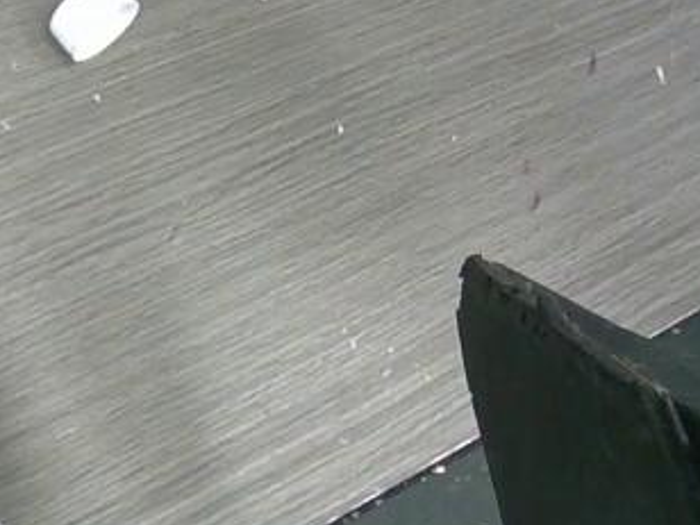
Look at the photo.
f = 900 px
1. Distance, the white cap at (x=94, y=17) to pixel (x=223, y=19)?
5.7 centimetres.
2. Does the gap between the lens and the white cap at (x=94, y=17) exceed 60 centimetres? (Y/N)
N.
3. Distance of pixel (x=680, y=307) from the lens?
39.7 centimetres.
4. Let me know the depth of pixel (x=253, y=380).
32.1 centimetres.
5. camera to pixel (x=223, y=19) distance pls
33.7 centimetres.
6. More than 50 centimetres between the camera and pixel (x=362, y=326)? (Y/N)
N.
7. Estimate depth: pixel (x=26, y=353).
29.2 centimetres.
